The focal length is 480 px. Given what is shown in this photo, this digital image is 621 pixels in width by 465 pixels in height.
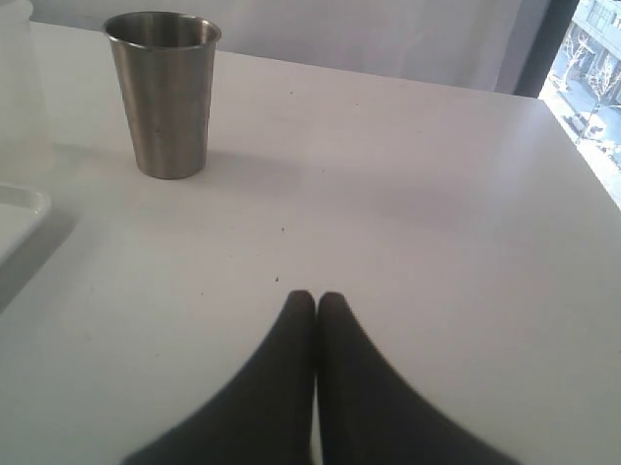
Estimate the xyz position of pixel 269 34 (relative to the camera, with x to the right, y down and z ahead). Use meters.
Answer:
(-0.064, -0.308, 0.748)

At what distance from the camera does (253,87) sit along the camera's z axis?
64.1 centimetres

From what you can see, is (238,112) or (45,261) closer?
(45,261)

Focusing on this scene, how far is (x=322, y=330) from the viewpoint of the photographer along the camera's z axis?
0.321 ft

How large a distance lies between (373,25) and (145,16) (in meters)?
0.417

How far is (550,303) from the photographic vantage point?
14.78 inches

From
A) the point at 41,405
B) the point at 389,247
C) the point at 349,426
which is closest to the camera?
the point at 349,426

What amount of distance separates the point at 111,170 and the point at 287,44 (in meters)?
0.417

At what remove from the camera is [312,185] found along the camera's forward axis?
1.533ft

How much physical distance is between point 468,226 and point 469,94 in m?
0.339

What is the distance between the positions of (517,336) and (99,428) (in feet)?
0.888

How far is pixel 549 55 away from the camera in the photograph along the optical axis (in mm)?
944

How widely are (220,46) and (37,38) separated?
10.17 inches

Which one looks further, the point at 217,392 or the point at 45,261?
the point at 45,261

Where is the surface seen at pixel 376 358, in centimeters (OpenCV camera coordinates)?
(1.2, 2.2, 8.7)

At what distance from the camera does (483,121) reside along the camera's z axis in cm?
63.4

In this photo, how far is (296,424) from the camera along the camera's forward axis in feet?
0.221

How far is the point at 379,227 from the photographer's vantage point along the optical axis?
427 millimetres

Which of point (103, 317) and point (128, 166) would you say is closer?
point (103, 317)

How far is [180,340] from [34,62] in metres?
0.271

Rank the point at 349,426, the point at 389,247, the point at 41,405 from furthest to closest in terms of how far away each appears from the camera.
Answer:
the point at 389,247 > the point at 41,405 > the point at 349,426

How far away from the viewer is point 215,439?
2.43 inches

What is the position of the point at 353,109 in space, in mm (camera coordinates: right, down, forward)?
(55, -158, 619)
